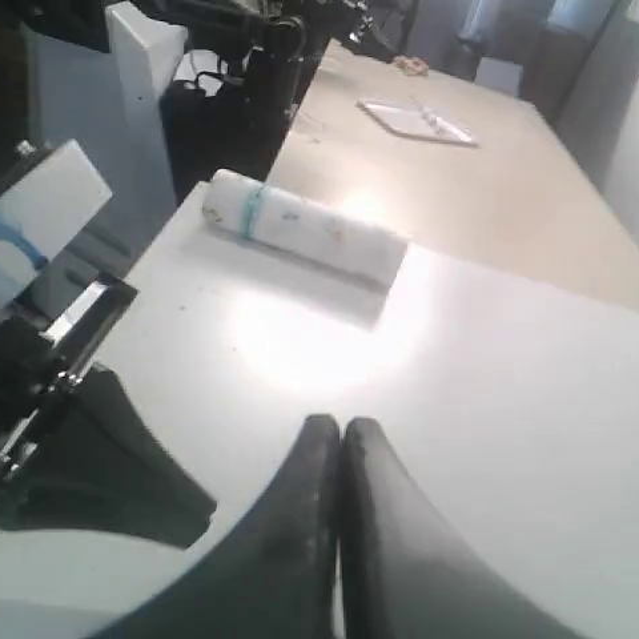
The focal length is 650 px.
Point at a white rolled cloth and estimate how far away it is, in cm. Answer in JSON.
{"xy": [306, 226], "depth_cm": 76.2}
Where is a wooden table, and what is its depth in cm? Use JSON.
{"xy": [477, 173], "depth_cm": 133.7}
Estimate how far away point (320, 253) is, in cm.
77.4
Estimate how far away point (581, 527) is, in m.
0.545
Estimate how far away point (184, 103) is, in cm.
117.4
